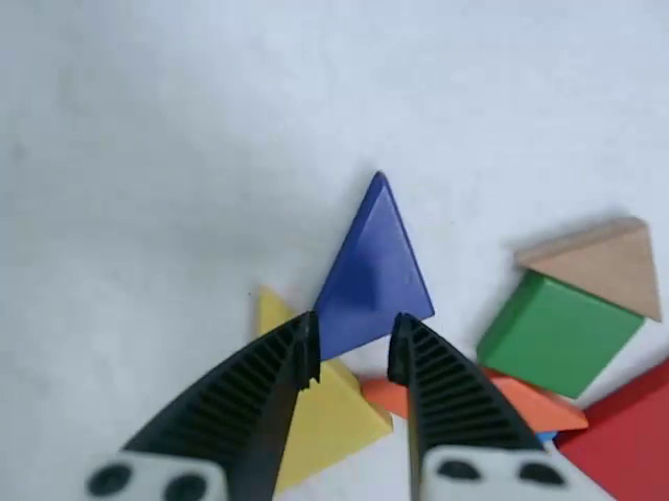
| Euclidean distance the yellow triangle at (325, 412) to the blue triangle at (371, 267) | 2.4 inches |
| camera range to the yellow triangle at (325, 412) | 6.7 inches |
| range to the green square at (560, 334) | 5.7 inches |
| the blue triangle at (371, 267) z-depth | 5.7 inches |
| the plain wooden triangle at (602, 261)–the green square at (560, 334) distance | 1.0 inches |
| depth of the spot at (74, 103) | 5.0 inches |
